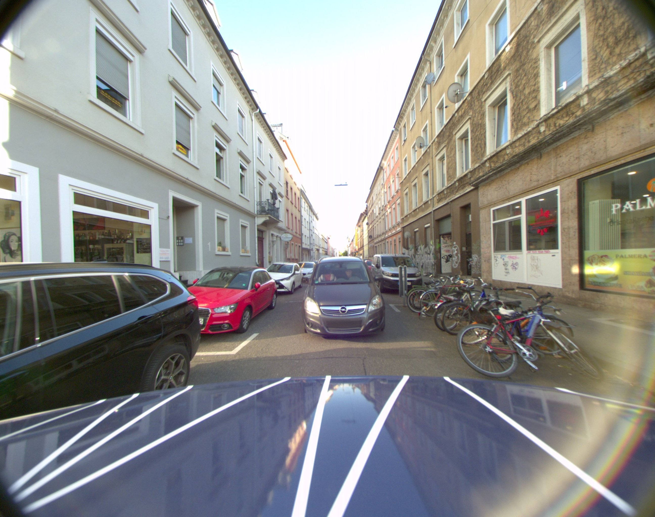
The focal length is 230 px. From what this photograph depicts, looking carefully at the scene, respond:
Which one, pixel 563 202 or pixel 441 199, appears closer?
pixel 563 202

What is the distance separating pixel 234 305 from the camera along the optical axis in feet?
16.2

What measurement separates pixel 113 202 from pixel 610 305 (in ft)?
39.7

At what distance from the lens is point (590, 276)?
18.1 feet

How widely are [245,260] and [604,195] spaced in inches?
574

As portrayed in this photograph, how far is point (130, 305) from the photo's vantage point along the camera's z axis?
7.58ft

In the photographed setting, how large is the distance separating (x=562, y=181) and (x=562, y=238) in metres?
1.48

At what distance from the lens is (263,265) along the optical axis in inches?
710

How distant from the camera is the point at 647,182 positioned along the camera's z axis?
529 cm

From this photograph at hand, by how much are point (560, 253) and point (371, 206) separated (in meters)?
43.0

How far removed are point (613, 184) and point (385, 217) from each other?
26488 mm

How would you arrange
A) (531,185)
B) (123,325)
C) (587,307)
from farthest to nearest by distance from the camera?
(531,185), (587,307), (123,325)

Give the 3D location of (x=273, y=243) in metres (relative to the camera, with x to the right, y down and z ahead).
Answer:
(-4.48, -1.43, 18.68)

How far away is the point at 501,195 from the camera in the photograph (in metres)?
8.37

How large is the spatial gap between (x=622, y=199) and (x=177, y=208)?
15.2 m

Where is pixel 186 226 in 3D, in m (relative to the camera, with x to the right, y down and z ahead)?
(-5.90, -1.42, 9.51)

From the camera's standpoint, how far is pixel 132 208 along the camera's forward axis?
6537mm

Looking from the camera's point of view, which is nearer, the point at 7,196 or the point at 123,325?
the point at 123,325

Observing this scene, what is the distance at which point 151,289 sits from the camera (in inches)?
104

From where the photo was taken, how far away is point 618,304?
4.93 metres

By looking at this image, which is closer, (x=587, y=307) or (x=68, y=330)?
(x=68, y=330)

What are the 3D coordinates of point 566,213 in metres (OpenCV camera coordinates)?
(6.19, -1.23, 6.00)

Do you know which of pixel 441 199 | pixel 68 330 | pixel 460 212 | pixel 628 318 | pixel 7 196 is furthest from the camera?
pixel 441 199
